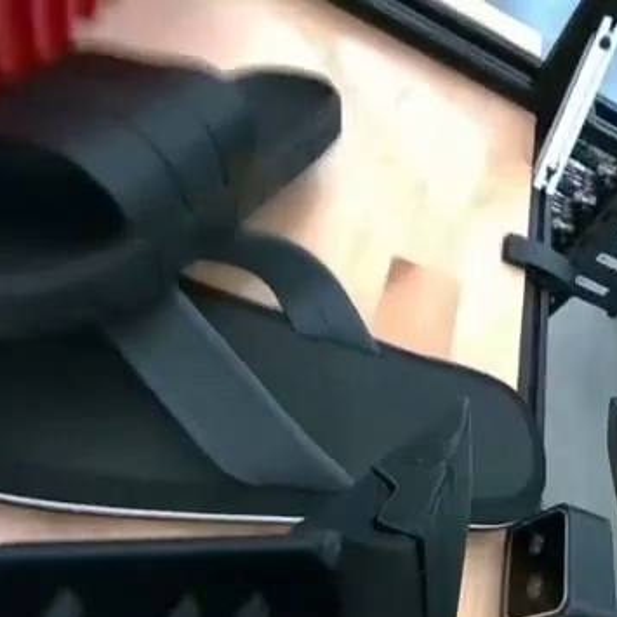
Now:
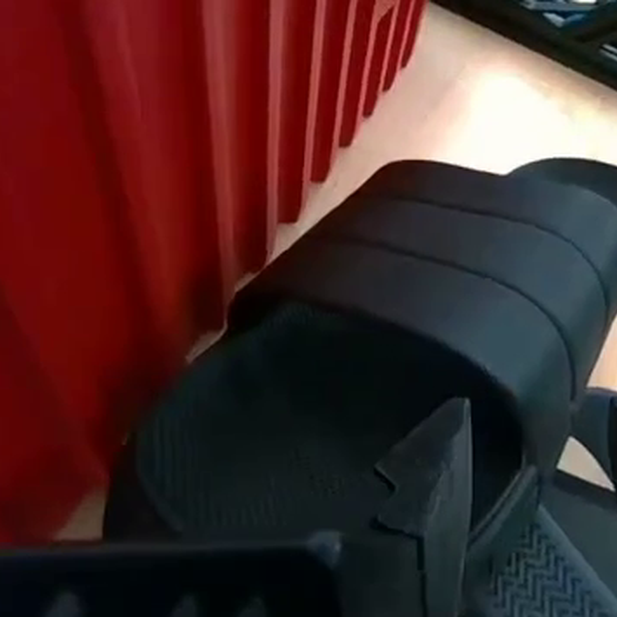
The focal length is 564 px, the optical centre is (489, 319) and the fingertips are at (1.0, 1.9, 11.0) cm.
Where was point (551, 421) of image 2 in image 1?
[161, 217]
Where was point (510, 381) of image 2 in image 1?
[109, 182]
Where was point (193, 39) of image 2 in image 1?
out of view
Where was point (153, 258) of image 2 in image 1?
out of view
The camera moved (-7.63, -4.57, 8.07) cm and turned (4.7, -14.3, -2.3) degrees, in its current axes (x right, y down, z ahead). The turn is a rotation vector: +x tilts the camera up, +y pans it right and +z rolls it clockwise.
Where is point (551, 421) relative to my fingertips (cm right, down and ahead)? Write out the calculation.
In image 1: (161, 217)
Lens distortion: small
With the camera's turn undone = (161, 217) rotated by (-4.7, 14.3, 2.3) degrees = (334, 263)
Parallax in x = 334 - 551 = -217 px
Pixels from centre = 334 - 489 = -155 px
Depth = (focal length · move right - pixels from centre · move ahead) / parallax = (564 · (-7.63) - (-155) · 8.07) / (-217) = (-4303.32 - (-1250.85)) / (-217) = -3052.47 / (-217) = 14.1 cm
Right of the camera = (x - centre x) · depth / focal length = (551 - 489) · 14.1 / 564 = 1.5 cm
Down from the camera = (y - centre y) · depth / focal length = (421 - 319) · 14.1 / 564 = 2.6 cm
Offset = (right, down, depth) - fingertips = (1.5, 2.6, 14.1) - (1.0, 1.9, 11.0) = (0.5, 0.7, 3.1) cm
Would closing now pinch that exact spot? no
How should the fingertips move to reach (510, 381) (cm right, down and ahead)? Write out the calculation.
In image 1: (109, 182)
Lens distortion: small
With the camera's turn undone = (109, 182) rotated by (-4.7, 14.3, 2.3) degrees = (295, 233)
Parallax in x = 295 - 510 = -215 px
Pixels from centre = 295 - 489 = -194 px
Depth = (focal length · move right - pixels from centre · move ahead) / parallax = (564 · (-7.63) - (-194) · 8.07) / (-215) = (-4303.32 - (-1565.58)) / (-215) = -2737.74 / (-215) = 12.7 cm
Right of the camera = (x - centre x) · depth / focal length = (510 - 489) · 12.7 / 564 = 0.5 cm
Down from the camera = (y - centre y) · depth / focal length = (381 - 319) · 12.7 / 564 = 1.4 cm
Offset = (right, down, depth) - fingertips = (0.5, 1.4, 12.7) - (1.0, 1.9, 11.0) = (-0.5, -0.5, 1.7) cm
Would closing now pinch that exact spot? no
